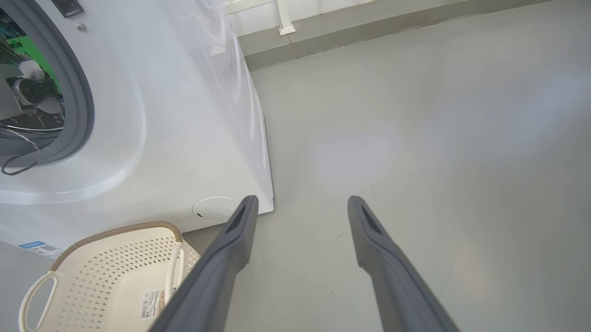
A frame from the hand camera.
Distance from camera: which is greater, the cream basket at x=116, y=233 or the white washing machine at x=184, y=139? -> the cream basket
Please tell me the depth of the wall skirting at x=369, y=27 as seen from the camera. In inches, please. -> approx. 36.7 in
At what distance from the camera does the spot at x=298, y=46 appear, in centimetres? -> approx. 91.5 cm
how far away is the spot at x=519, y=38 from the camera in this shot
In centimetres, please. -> approx. 74.2 cm
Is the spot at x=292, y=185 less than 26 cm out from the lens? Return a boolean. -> false
